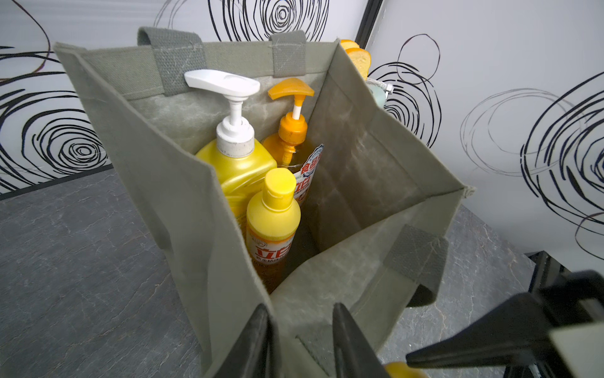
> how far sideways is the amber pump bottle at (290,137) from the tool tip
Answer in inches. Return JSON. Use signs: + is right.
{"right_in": -0.4}
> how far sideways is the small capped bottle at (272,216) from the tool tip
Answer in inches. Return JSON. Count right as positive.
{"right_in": -1.0}
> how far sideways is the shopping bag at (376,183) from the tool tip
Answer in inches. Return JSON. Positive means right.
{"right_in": 3.4}
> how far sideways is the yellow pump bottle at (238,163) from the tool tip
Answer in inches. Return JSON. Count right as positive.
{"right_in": -2.3}
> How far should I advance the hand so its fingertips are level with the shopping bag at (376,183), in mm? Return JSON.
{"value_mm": 153}
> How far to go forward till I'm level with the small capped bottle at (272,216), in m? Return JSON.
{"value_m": 0.100}
